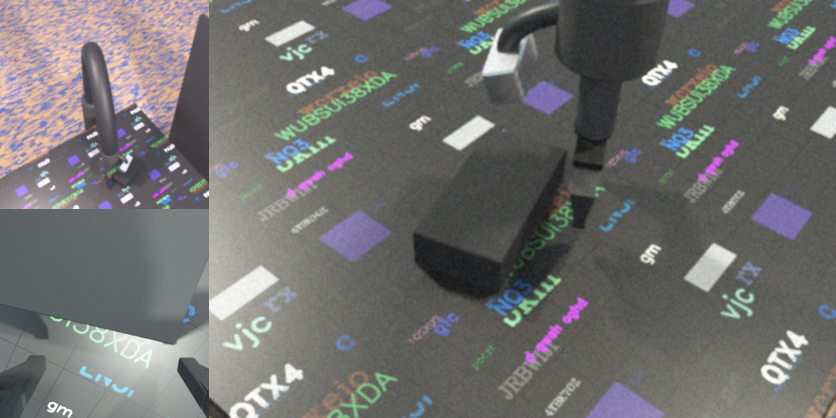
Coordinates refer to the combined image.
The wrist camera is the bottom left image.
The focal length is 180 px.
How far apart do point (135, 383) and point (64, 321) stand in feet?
0.20

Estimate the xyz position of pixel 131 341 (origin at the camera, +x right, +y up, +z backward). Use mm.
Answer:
(17, -18, -110)

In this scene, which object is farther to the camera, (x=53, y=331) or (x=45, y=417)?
(x=45, y=417)

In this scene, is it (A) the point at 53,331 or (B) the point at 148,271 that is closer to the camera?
(B) the point at 148,271

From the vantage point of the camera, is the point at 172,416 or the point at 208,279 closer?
the point at 208,279

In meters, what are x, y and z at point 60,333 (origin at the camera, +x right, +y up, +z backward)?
(-0.027, -0.012, -0.110)

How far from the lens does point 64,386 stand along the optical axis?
0.402 ft

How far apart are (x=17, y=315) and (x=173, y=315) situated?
0.09 m

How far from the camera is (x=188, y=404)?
0.12 metres

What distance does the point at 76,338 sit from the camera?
0.365 feet

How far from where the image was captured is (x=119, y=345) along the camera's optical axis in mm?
112

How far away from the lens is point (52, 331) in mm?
110

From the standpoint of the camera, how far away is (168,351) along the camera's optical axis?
11.2 cm

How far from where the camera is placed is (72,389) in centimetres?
12.3

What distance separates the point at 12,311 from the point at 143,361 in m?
0.09

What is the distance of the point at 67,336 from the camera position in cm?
11.1

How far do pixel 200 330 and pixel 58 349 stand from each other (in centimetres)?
8.8

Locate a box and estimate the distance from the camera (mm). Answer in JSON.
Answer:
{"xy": [105, 266], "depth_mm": 69}
